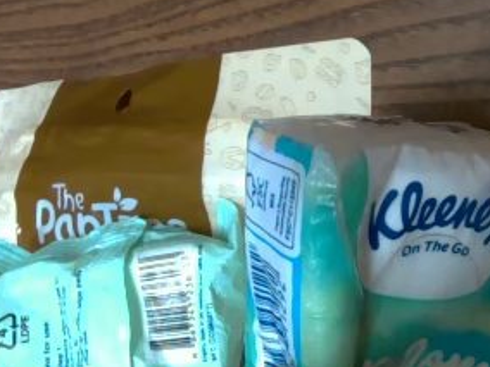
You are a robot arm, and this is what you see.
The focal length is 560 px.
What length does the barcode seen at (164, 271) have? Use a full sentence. The longest measurement of the barcode seen at (164, 271) is around 2.6 centimeters.
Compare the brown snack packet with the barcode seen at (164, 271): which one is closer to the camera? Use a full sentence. Measured from the camera, the closer of the brown snack packet and the barcode seen at (164, 271) is the barcode.
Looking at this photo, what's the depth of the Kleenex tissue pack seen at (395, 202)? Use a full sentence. The estimated depth of the Kleenex tissue pack seen at (395, 202) from the camera is 7.9 centimeters.
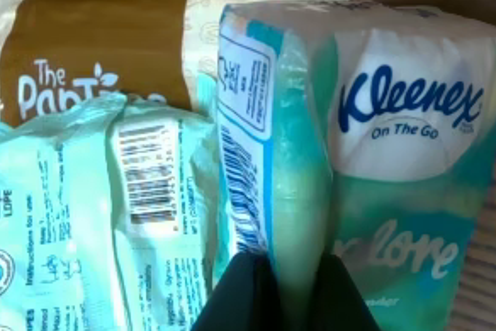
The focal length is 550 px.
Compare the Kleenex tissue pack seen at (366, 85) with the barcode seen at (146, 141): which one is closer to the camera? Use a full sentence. Measured from the camera, the closer of the Kleenex tissue pack seen at (366, 85) and the barcode seen at (146, 141) is the Kleenex tissue pack.
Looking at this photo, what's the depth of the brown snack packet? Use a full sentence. The estimated depth of the brown snack packet from the camera is 16.1 centimeters.
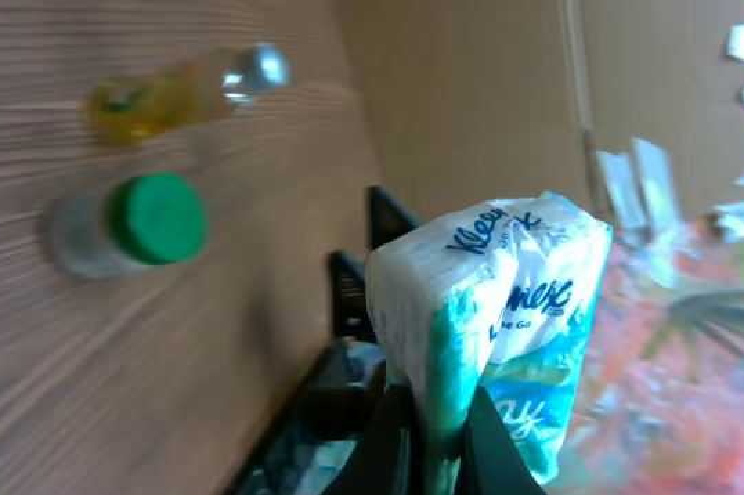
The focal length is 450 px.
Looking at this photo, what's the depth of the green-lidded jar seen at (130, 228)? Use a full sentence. The estimated depth of the green-lidded jar seen at (130, 228) from the camera is 29.3 centimeters.
